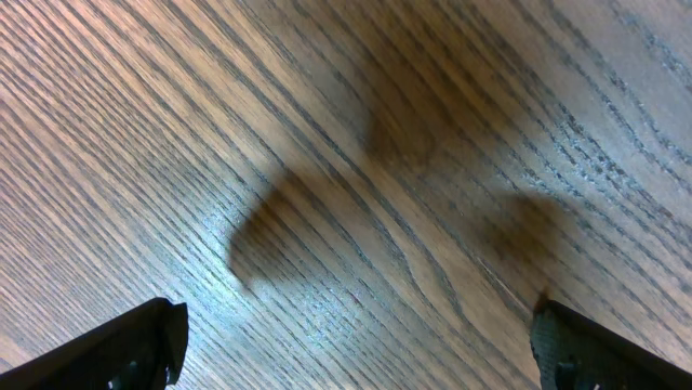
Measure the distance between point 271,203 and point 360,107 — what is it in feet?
0.121

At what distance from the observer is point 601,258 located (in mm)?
89

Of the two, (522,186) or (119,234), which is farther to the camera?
(119,234)

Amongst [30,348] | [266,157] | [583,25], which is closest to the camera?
[583,25]

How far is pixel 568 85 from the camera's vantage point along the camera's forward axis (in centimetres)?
7.9

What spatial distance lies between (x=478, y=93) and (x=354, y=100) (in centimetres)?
3.0

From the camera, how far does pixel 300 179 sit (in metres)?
0.097

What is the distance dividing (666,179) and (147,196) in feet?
0.455

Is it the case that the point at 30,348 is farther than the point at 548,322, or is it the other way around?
the point at 30,348

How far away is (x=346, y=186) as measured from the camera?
95mm

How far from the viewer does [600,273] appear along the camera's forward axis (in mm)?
90

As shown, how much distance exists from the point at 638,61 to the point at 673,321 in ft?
0.219

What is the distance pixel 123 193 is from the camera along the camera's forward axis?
109 millimetres

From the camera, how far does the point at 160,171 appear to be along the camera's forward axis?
10.4 centimetres

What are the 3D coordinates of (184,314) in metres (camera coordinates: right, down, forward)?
(-0.046, 0.033, 0.098)

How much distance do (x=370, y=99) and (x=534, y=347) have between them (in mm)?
79

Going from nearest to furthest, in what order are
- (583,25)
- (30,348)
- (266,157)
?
(583,25) < (266,157) < (30,348)

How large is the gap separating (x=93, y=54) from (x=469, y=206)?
111 mm

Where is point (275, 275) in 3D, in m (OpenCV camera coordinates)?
(-0.022, 0.024, 0.108)

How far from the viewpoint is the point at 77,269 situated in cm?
12.2

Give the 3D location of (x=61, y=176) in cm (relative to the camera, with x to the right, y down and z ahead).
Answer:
(-9.2, -0.7, 11.2)

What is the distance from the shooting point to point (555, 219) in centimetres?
8.8
